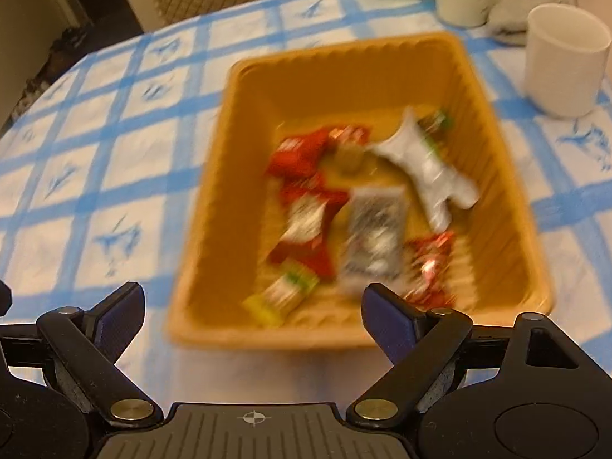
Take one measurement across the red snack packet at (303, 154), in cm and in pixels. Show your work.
Actual size ≈ 3.5 cm
Edges: (279, 144), (318, 161)
Size in pixels = √((318 - 279)² + (161 - 144)²) = 43 px
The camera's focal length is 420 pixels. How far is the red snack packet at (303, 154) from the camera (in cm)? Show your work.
Distance = focal length · actual size / size in pixels = 420 · 3.5 / 43 = 34.2 cm
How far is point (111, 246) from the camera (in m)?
0.38
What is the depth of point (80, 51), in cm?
279.1
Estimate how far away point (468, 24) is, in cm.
43.5
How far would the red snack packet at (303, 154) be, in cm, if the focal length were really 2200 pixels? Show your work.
Distance = focal length · actual size / size in pixels = 2200 · 3.5 / 43 = 179.1 cm
